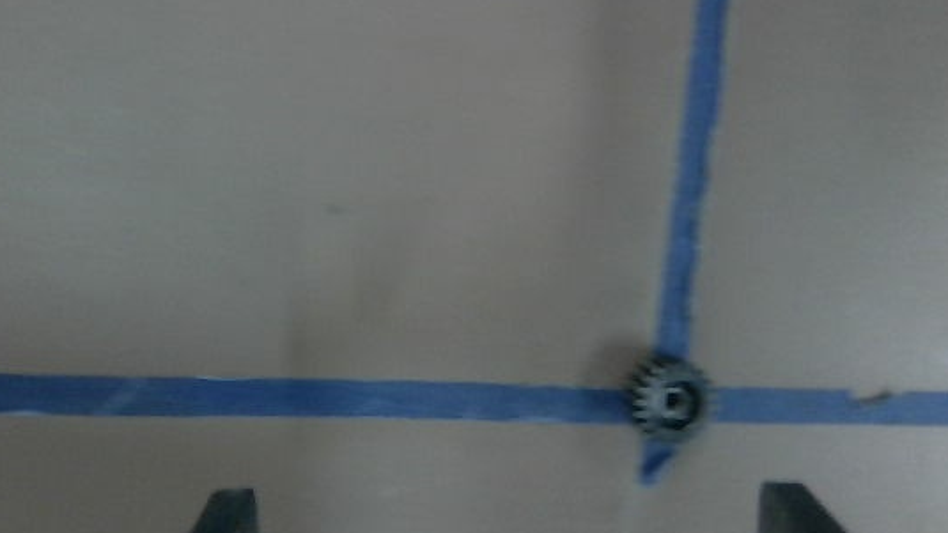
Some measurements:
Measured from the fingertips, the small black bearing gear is 0.08 metres away.
